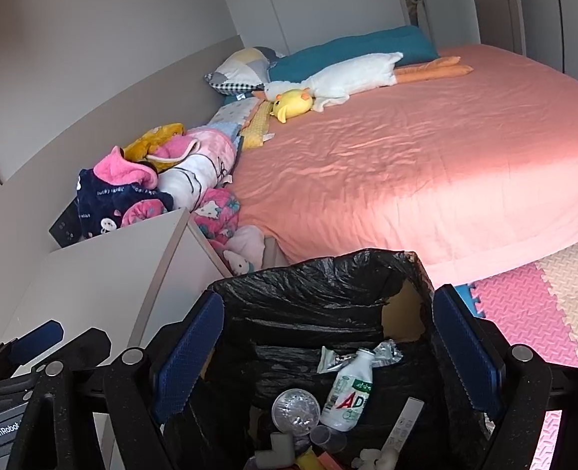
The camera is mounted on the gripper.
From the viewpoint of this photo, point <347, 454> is 0.371 m away.
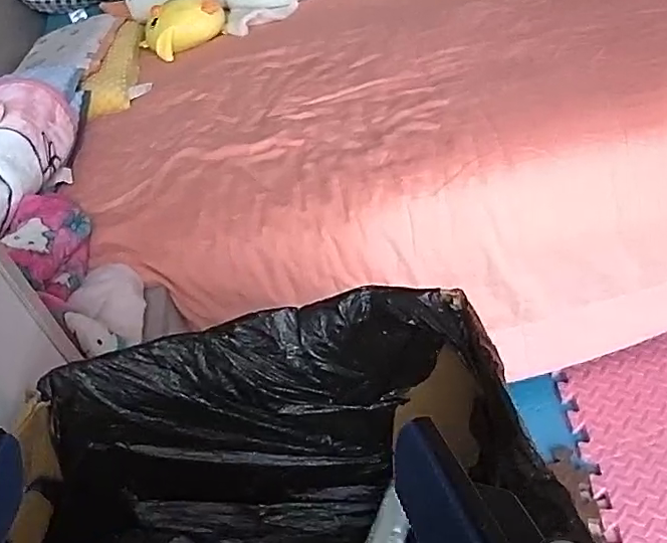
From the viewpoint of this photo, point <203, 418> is 0.435 m away.
